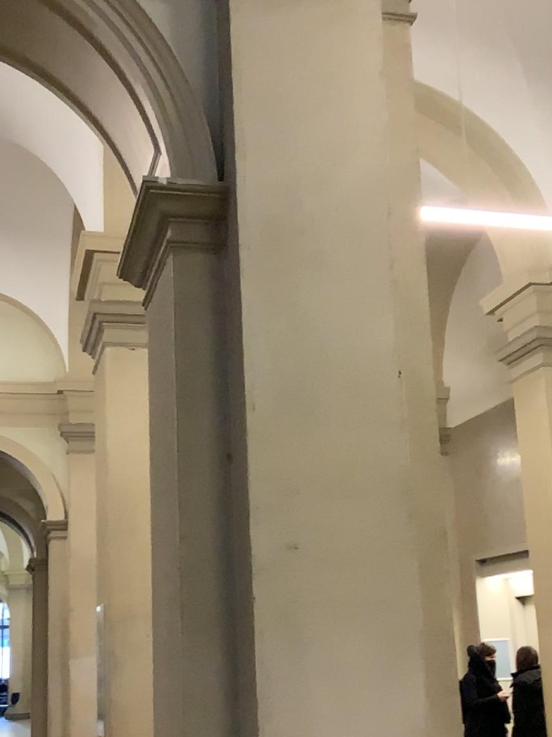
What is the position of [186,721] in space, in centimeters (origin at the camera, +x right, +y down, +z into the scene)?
(-27, 108, 308)

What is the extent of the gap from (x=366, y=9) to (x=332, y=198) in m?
0.76

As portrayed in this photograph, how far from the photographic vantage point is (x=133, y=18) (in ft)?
11.7

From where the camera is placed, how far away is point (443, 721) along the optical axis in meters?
3.13

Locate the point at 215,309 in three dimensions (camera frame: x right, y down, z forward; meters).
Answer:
(-0.19, -0.18, 3.27)

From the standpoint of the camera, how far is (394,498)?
315 centimetres

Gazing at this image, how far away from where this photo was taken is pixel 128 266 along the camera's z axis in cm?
351

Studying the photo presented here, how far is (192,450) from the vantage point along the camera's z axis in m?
3.19

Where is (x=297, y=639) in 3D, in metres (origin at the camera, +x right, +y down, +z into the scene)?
(0.07, 0.79, 2.97)

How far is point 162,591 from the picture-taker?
3.16 meters

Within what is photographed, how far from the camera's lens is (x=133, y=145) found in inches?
162

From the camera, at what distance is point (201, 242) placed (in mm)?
3354

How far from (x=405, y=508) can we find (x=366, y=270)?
2.53 ft

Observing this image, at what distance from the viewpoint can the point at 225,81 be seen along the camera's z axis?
3.44m
